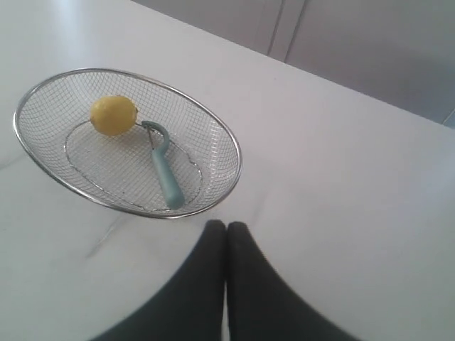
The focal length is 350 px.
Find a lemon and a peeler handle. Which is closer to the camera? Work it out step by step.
Lemon: pixel (112, 113), depth ≈ 48.6 cm
Peeler handle: pixel (174, 198), depth ≈ 43.2 cm
Comparison: 43.2 < 48.6
Closer: peeler handle
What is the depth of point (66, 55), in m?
0.640
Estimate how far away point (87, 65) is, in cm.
63.0
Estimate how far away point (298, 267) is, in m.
0.430
